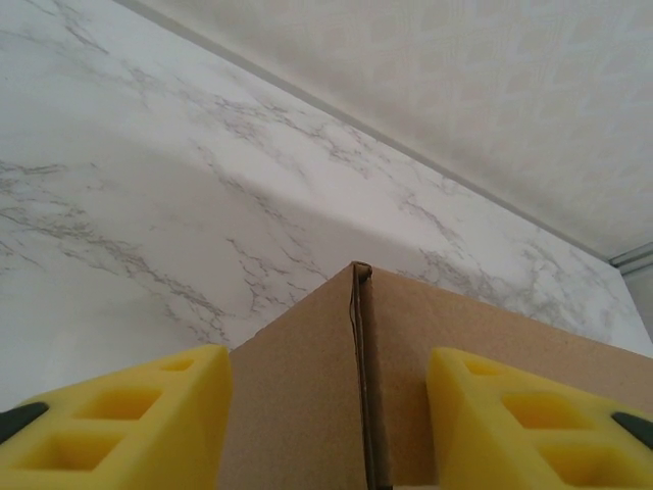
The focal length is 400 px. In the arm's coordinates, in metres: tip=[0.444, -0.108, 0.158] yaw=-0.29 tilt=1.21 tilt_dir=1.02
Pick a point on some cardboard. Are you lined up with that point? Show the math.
Cardboard: at (330, 412)
Going straight down, the gripper lands at: (327, 368)
Offset right in the picture ≈ 0.004 m
Offset up in the picture ≈ -0.009 m
Picture right, in the arm's axes = (cos(yaw), sin(yaw)) = (cos(-0.29), sin(-0.29)) = (0.958, -0.286)
Picture up, in the arm's axes = (-sin(yaw), cos(yaw)) = (0.286, 0.958)
Move = offset right × picture right + offset up × picture up = 0.004 × (0.958, -0.286) + (-0.009) × (0.286, 0.958) = (0.001, -0.010) m
Goal = tip + move = (0.444, -0.108) + (0.001, -0.010) = (0.445, -0.118) m
Length of the move = √(0.001² + (-0.010)²) = 0.010 m
Lined up (within 0.02 m)? 0.010 < 0.02, so yes
